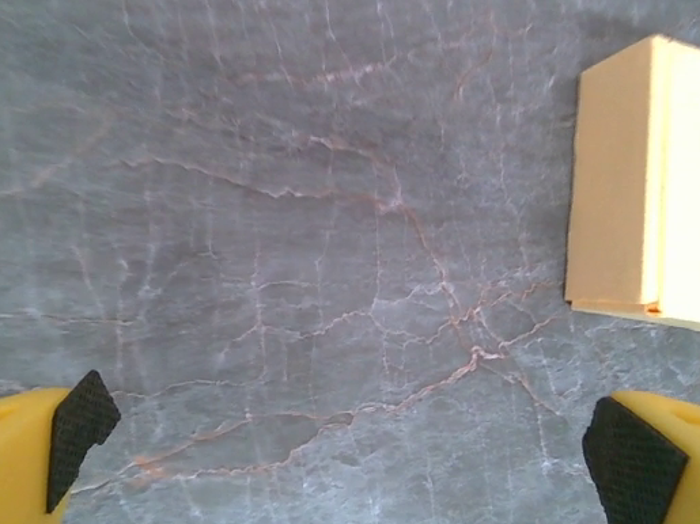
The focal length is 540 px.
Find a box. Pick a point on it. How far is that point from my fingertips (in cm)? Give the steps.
Where the fingertips would meet: pixel (340, 416), depth ≈ 9.4 cm
Box: pixel (670, 245), depth ≈ 18.6 cm
Forward = object depth − fingertip depth = 18.6 − 9.4 = 9.2 cm
Right of the fingertips ≈ 11.7 cm
Down from the fingertips ≈ -2.5 cm
Straight-line distance = √(forward² + right² + down²) = √(9.2² + 11.7² + (-2.5)²) = 15.1 cm
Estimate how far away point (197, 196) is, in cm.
18.4
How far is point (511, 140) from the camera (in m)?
0.222
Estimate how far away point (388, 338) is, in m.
0.198
